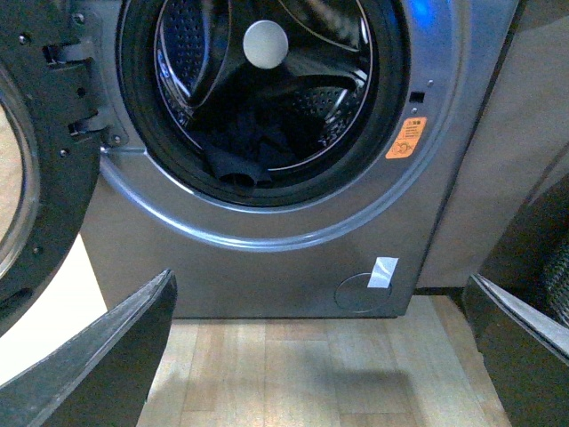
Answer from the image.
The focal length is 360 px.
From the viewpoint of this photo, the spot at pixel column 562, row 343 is 3 inches away.
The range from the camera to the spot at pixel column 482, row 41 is 17 inches.
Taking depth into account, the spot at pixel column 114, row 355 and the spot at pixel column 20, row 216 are 16 inches apart.
